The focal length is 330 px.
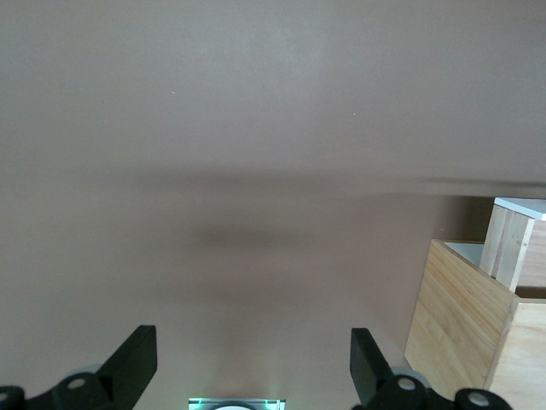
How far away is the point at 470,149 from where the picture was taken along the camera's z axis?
543 millimetres

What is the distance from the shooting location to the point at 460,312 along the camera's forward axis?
0.49m

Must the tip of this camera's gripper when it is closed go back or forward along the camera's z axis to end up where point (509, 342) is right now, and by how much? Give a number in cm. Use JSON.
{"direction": "forward", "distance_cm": 23.2}

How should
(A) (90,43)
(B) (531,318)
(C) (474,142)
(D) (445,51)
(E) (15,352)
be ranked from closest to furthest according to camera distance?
(B) (531,318) → (A) (90,43) → (D) (445,51) → (C) (474,142) → (E) (15,352)

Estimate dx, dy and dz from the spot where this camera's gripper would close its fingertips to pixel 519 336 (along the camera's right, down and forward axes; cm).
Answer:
(30.4, 9.2, 23.0)

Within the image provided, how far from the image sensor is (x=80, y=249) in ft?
1.79

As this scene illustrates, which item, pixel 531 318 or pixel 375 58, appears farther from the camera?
pixel 375 58

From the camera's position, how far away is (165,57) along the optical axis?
1.527 ft

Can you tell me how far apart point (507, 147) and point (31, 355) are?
91.7 centimetres

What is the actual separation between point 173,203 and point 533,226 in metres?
0.50

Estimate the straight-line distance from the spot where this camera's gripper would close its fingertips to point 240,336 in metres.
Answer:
0.49

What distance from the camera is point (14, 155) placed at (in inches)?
19.40

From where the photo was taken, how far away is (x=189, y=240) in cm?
55.4

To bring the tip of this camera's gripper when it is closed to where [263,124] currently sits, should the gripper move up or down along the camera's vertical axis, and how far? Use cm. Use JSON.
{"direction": "up", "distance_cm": 19.0}

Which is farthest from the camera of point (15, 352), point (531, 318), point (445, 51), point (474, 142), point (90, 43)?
point (15, 352)

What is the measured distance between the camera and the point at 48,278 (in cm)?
55.8

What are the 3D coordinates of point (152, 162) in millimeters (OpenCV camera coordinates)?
(-191, -71, 510)

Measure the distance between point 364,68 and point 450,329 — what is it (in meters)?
0.42

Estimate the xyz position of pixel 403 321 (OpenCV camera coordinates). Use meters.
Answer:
(0.248, 0.218, 0.637)

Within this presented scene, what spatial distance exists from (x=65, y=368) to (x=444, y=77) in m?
0.83

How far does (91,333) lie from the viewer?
599 millimetres

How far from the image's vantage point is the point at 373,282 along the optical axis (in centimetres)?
60.7

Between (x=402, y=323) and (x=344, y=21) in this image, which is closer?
(x=344, y=21)

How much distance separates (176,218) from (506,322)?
48.1 cm

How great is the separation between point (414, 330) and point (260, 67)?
532mm

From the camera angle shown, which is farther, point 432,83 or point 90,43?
point 432,83

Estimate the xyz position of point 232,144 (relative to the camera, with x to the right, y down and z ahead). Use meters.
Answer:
(-0.067, -0.098, 0.510)
